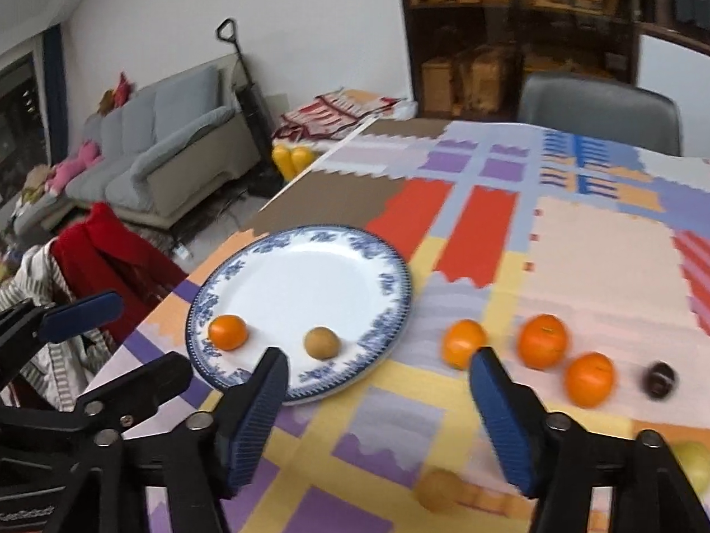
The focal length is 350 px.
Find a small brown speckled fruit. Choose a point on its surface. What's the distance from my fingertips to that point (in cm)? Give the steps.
Where the fingertips would meet: pixel (382, 355), depth ≈ 12.9 cm
Small brown speckled fruit: pixel (322, 345), depth ≈ 25.3 cm
Forward = object depth - fingertip depth = 25.3 - 12.9 = 12.4 cm
Right of the fingertips ≈ -4.4 cm
Down from the fingertips ≈ 2.7 cm
Straight-line distance = sqrt(forward^2 + right^2 + down^2) = sqrt(12.4^2 + (-4.4)^2 + 2.7^2) = 13.4 cm
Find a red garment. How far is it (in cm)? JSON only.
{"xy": [98, 254], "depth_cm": 41.8}
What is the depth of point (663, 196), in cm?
37.5
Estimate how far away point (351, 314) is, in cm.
29.5
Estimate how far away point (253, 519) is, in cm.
17.0
